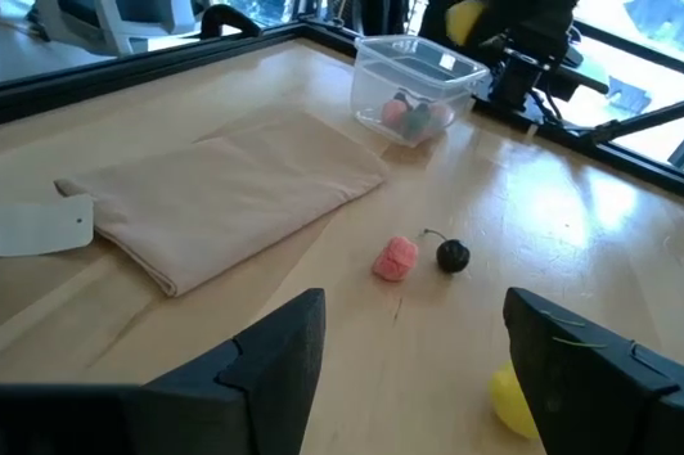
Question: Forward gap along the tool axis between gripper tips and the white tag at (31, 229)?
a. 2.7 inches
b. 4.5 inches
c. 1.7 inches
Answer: b

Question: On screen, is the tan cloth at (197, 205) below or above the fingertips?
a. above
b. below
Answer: a

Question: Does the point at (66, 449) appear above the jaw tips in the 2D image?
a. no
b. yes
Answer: a

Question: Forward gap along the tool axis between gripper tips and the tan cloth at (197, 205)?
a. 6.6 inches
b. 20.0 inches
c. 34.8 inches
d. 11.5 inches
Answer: a

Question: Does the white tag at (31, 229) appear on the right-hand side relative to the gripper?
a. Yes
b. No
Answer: b

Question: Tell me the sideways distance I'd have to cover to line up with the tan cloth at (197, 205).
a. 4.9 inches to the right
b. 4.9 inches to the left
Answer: b

